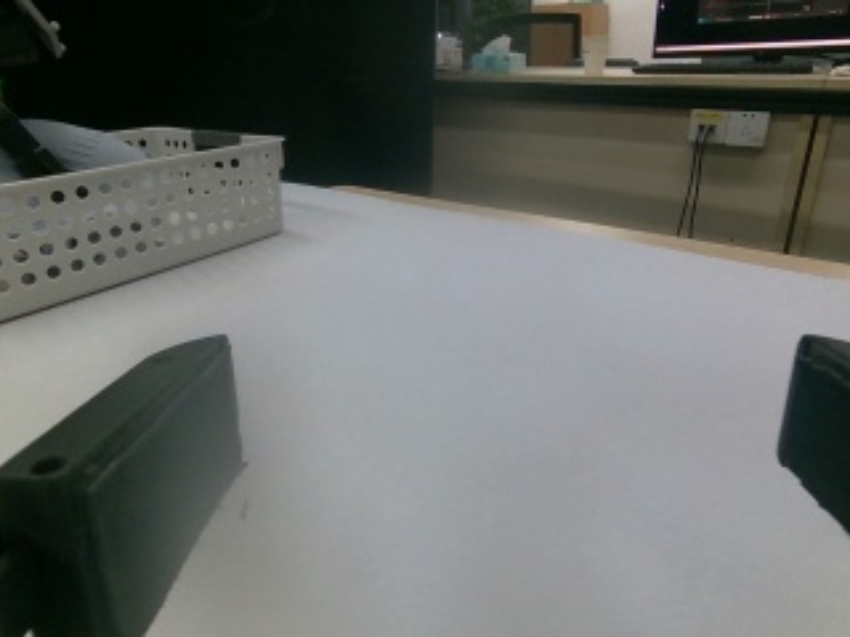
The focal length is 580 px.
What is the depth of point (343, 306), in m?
0.374
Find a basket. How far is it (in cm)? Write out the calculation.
Position in the image: (17, 245)
Opposite edges: (70, 173), (105, 284)
Size in pixels = sqrt((105 - 70)**2 + (284 - 173)**2) = 116 px
Physical size ~ 7.8 cm
Distance = focal length * physical size / size in pixels = 580 * 7.8 / 116 = 39.0 cm
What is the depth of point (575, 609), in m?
0.170
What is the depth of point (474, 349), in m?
0.317
